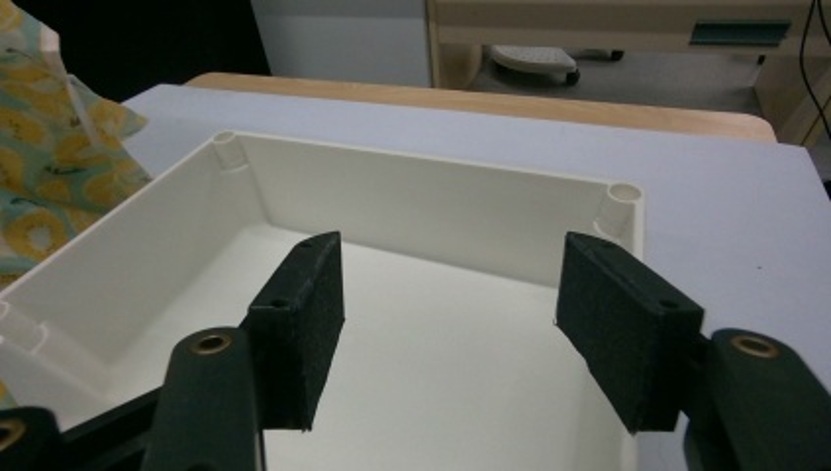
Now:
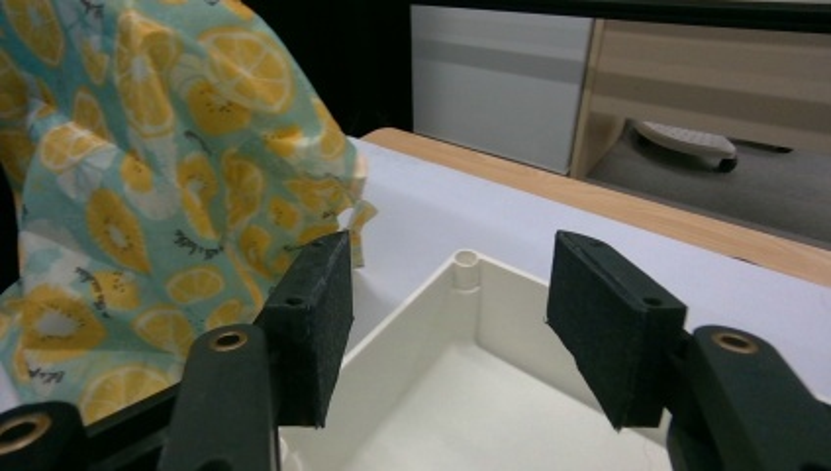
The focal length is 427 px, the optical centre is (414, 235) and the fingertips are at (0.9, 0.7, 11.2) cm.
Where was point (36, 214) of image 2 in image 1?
out of view
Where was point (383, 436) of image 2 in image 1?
[174, 315]
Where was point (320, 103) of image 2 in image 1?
out of view
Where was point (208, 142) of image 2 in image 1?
out of view
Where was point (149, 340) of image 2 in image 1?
out of view
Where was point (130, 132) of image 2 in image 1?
out of view
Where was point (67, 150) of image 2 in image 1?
out of view
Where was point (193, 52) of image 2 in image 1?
out of view
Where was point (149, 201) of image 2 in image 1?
out of view
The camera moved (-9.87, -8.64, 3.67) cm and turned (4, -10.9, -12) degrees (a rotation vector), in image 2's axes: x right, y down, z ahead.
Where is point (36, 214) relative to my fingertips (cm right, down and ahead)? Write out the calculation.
Match in image 1: out of view, so can't triangulate
Depth by eye ≈ 22.5 cm
Right of the camera ≈ -20.1 cm
Down from the camera ≈ -1.1 cm
Offset = (right, down, depth) - fingertips = (-20.1, -1.1, 22.5) - (0.9, 0.7, 11.2) = (-21.0, -1.8, 11.3) cm
Between the fingers? no
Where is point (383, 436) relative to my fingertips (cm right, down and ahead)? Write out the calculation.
Match in image 1: (174, 315)
Lens distortion: small
With the camera's turn undone = (174, 315) rotated by (-4, 10.9, 12) degrees = (256, 298)
Disparity in y = 298 - 436 = -138 px
Pixels from centre = 298 - 235 = 63 px
Depth = (focal length * move down - pixels from centre * move ahead) / disparity = (427 * (-8.64) - 63 * 3.67) / (-138) = (-3689.28 - 231.21) / (-138) = -3920.49 / (-138) = 28.4 cm
Right of the camera = (x - centre x) * depth / focal length = (383 - 414) * 28.4 / 427 = -2.1 cm
Down from the camera = (y - centre y) * depth / focal length = (436 - 235) * 28.4 / 427 = 13.4 cm
Offset = (right, down, depth) - fingertips = (-2.1, 13.4, 28.4) - (0.9, 0.7, 11.2) = (-3.0, 12.7, 17.2) cm
Between the fingers? no
